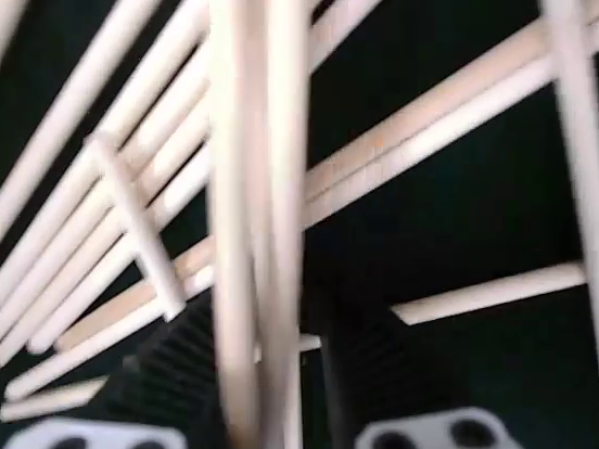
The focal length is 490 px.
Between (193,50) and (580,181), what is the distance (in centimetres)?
8.7

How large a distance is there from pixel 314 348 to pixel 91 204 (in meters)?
0.07

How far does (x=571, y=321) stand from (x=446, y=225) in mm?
46

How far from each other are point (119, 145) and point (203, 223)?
0.087 feet

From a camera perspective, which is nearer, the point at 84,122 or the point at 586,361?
the point at 84,122

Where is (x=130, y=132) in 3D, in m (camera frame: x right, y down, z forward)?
(-0.038, -0.021, 0.112)

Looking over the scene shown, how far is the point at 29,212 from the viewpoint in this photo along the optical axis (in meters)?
0.13

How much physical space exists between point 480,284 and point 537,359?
32mm

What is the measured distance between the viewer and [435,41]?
0.10 m

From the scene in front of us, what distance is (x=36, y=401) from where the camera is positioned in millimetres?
162

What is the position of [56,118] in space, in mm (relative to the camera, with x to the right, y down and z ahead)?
(-52, -23, 107)

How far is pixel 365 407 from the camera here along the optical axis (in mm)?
86

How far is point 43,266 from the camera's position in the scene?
0.13m

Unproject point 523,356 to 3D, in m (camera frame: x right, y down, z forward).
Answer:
(0.062, 0.037, 0.138)

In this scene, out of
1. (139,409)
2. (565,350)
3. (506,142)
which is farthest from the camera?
(565,350)

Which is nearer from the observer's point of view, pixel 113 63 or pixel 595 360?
pixel 113 63

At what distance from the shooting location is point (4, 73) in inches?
4.23

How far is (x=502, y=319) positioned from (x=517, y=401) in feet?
0.11

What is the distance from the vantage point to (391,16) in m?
0.10

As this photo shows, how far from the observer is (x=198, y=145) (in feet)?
0.36

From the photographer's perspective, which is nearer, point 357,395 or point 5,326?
point 357,395

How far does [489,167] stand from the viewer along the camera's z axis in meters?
0.11

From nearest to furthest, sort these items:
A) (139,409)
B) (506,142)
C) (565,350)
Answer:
(139,409) → (506,142) → (565,350)
